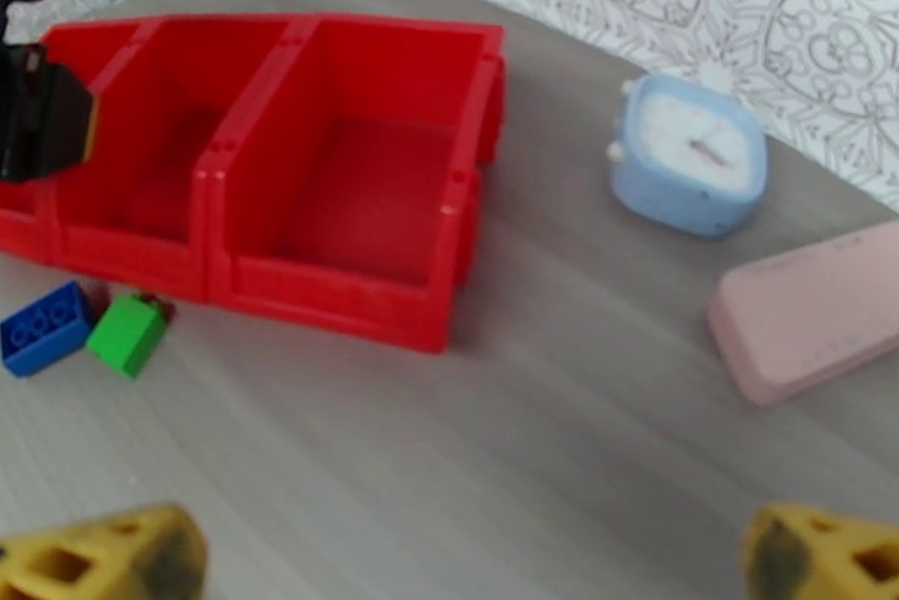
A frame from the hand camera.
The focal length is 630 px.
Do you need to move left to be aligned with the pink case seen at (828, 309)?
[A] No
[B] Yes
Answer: A
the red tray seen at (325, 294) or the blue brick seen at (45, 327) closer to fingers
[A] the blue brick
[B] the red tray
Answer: B
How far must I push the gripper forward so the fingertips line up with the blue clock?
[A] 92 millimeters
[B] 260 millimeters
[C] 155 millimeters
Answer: B
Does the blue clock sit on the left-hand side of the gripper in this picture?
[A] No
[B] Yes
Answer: A
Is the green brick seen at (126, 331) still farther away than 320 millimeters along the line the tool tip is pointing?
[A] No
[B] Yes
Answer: A
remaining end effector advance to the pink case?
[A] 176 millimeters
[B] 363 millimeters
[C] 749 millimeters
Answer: A
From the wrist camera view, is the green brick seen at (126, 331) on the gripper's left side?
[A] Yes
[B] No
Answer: A
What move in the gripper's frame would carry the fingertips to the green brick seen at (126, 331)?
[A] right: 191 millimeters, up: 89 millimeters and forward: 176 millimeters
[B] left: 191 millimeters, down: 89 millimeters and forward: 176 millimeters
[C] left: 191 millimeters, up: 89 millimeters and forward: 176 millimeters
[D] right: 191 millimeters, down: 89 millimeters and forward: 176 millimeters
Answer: B
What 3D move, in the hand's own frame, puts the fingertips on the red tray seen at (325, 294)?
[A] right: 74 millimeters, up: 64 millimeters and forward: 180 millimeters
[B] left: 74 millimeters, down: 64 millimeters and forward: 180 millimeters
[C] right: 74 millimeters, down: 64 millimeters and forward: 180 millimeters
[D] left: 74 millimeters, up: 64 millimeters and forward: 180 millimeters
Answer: B
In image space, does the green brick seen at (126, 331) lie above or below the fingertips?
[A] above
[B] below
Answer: A
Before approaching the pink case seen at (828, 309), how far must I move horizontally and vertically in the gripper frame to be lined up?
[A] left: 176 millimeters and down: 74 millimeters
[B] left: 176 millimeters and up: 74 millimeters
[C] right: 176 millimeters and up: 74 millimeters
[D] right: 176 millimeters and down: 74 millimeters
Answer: D
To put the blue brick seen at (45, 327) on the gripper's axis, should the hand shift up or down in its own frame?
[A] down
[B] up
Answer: A
